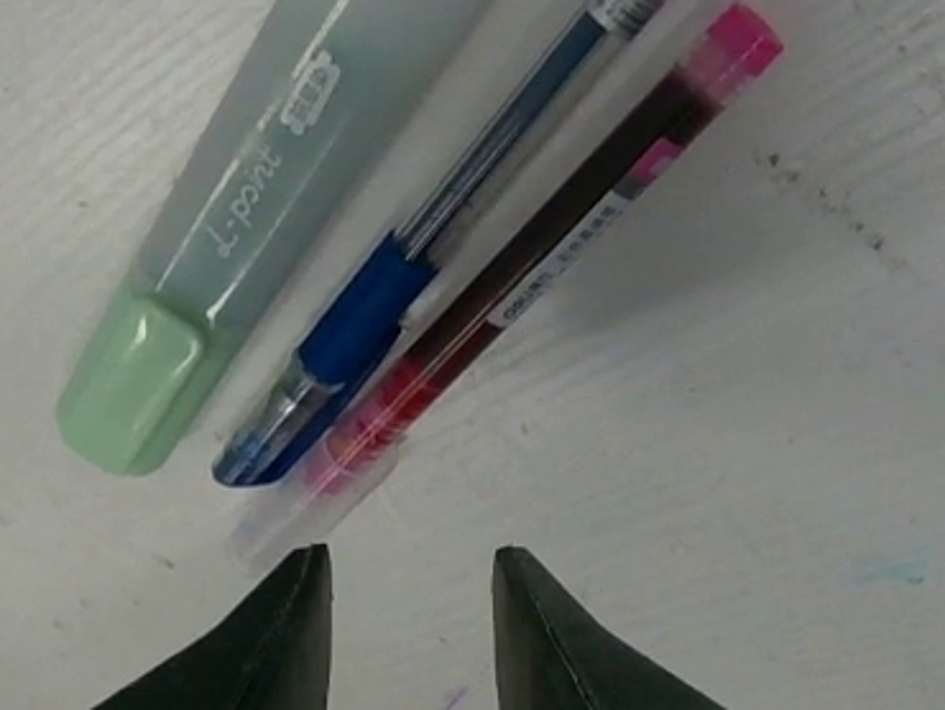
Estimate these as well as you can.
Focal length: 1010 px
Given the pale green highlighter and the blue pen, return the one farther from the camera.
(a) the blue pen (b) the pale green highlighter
(a)
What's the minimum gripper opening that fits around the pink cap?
1.2cm
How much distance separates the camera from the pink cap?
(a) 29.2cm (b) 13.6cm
(b)
